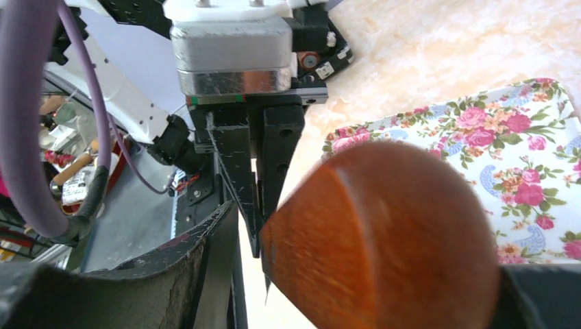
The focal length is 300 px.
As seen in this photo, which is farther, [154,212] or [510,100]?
[154,212]

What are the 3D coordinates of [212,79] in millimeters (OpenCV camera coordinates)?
(-28, -31, 106)

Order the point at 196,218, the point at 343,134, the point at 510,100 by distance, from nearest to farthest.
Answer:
the point at 510,100 → the point at 343,134 → the point at 196,218

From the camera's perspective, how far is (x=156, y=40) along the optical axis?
0.748 meters

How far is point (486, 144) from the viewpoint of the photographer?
0.347 m

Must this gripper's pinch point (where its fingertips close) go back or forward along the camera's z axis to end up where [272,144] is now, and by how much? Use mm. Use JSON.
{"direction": "forward", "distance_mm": 21}

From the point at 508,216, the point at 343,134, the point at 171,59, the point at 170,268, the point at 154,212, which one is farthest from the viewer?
the point at 171,59

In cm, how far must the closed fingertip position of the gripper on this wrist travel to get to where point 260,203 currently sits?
5.8

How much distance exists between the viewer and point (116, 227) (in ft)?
2.391

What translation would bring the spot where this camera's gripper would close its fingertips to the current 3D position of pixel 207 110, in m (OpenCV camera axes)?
(-0.039, -0.049, 0.005)

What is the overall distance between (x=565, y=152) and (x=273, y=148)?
1.039ft

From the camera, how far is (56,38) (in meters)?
0.367

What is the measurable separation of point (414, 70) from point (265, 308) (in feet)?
1.383

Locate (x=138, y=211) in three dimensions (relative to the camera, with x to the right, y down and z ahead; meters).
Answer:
(-0.369, 0.108, 0.713)

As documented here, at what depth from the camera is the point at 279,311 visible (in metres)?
0.385

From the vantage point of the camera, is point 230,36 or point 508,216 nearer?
point 230,36

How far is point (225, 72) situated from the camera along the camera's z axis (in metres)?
0.105

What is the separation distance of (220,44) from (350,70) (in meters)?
0.499

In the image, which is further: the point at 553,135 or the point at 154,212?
the point at 154,212

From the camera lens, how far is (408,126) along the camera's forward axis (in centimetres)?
42.0

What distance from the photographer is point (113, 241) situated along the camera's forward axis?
0.700 m

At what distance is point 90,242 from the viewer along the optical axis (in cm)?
76.2

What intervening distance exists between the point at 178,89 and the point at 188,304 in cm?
87.9

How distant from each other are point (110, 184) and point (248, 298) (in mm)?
650

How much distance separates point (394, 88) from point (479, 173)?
199 millimetres

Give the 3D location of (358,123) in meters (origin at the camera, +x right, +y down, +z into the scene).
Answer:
(0.110, -0.070, 0.480)

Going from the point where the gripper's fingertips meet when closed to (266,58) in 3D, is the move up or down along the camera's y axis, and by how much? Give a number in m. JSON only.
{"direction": "up", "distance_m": 0.058}
